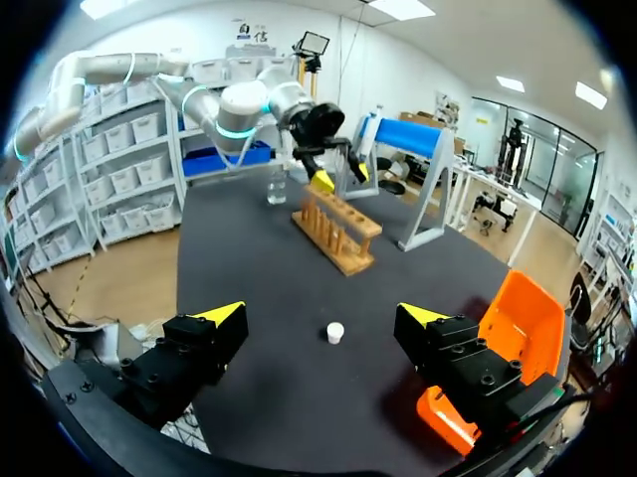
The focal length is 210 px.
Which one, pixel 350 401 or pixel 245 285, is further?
pixel 245 285

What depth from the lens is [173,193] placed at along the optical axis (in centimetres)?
173.6

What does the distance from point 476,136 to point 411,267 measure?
6152 millimetres

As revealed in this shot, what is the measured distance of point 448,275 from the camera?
1.224 feet

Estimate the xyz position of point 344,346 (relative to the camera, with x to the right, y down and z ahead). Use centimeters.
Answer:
(3.0, 15.6, 25.5)

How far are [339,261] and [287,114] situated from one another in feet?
1.035

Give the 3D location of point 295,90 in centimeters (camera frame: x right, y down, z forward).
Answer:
(-6.1, -31.0, 38.3)

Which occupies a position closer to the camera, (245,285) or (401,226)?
(245,285)

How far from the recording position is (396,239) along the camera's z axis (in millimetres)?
477

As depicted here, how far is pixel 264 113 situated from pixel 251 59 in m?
1.638

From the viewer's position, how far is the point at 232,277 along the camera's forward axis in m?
0.354

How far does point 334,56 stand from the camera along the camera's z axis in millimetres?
2060

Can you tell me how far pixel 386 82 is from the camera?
2.629 m

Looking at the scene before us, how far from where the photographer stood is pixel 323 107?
1.066ft

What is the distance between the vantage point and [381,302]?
0.322 metres

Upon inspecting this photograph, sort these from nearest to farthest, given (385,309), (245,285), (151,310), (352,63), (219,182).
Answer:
(385,309)
(245,285)
(219,182)
(151,310)
(352,63)

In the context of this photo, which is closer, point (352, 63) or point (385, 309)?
point (385, 309)

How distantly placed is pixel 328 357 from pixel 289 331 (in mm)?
69

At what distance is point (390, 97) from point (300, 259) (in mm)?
3489

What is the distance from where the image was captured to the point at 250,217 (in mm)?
544

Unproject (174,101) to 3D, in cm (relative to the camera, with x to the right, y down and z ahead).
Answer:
(-43.4, -38.2, 40.9)

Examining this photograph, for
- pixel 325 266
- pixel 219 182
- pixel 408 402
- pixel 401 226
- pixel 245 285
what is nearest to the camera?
pixel 408 402

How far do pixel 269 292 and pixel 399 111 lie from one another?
3.740 m
